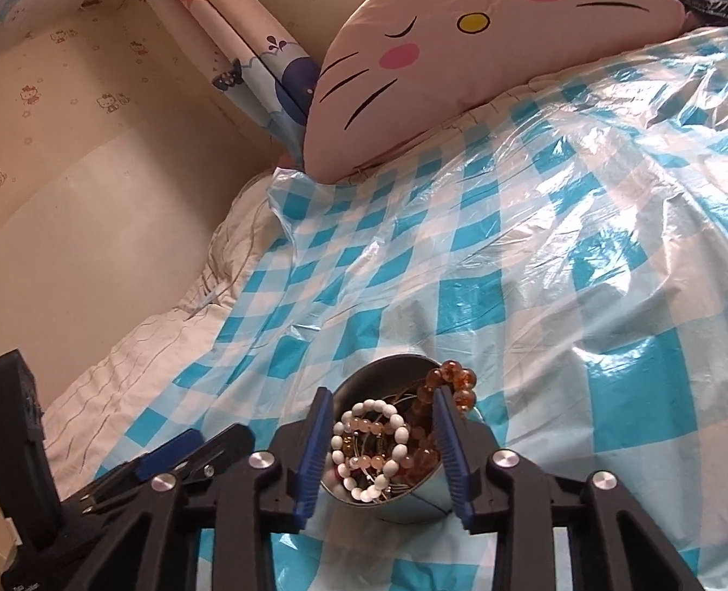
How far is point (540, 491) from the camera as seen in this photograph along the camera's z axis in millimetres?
57

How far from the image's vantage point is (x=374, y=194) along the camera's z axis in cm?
69.5

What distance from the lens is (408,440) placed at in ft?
0.56

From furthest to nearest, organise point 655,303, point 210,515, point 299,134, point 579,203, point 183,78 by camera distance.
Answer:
1. point 183,78
2. point 299,134
3. point 579,203
4. point 655,303
5. point 210,515

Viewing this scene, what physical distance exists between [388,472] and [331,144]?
0.79 meters

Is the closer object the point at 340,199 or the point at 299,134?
the point at 340,199

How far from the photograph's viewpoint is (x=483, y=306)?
240mm

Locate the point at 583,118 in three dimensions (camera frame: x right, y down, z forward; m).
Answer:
(0.308, -0.263, 0.352)

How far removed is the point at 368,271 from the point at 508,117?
0.41 m

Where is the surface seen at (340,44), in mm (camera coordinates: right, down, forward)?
(-71, -659, 687)

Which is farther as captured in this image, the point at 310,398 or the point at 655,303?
the point at 310,398

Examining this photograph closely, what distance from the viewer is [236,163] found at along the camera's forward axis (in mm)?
1103

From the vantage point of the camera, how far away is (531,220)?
27.5 cm

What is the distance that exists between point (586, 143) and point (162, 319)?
811mm

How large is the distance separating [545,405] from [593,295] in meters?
0.08

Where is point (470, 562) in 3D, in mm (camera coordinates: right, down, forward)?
(49, 127, 115)

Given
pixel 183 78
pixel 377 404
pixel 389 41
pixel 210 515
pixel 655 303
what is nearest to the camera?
pixel 210 515

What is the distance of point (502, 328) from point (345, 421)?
0.403 feet

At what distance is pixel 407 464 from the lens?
15.9 centimetres

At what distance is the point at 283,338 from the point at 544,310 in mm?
296

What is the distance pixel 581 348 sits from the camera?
153mm

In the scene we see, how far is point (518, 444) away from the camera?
151mm

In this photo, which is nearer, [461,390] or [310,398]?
[461,390]
